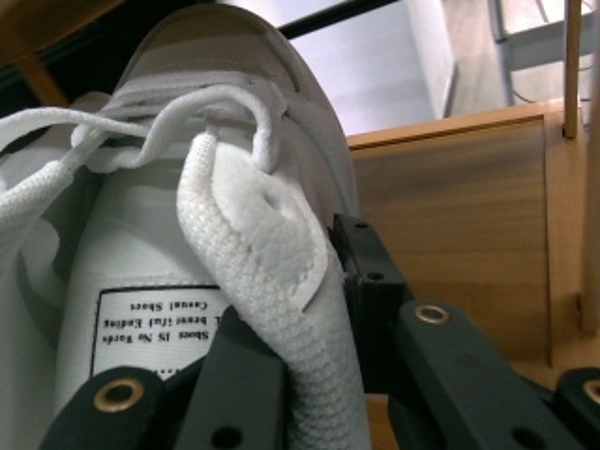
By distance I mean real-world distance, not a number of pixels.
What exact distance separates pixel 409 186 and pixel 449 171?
0.027 m

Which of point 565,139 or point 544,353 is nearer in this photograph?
point 544,353

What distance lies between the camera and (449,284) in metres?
0.202

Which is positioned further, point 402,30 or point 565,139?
point 402,30

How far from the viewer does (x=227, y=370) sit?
2.44 inches

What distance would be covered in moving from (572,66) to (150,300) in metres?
0.240

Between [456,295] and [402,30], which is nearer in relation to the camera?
[456,295]

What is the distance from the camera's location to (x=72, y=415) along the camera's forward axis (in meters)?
0.053

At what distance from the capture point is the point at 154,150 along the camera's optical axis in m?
0.112

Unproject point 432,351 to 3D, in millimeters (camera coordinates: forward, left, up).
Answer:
(64, -21, -20)

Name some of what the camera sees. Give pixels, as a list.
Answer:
- printed label (154, 329)

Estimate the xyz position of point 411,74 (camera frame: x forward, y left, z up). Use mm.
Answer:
(1741, -471, 640)

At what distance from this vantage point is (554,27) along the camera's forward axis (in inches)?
58.45

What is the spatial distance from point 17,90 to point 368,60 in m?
1.294

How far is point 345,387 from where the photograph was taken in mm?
71

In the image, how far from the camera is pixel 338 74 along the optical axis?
1.787m

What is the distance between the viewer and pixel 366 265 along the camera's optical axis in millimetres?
85
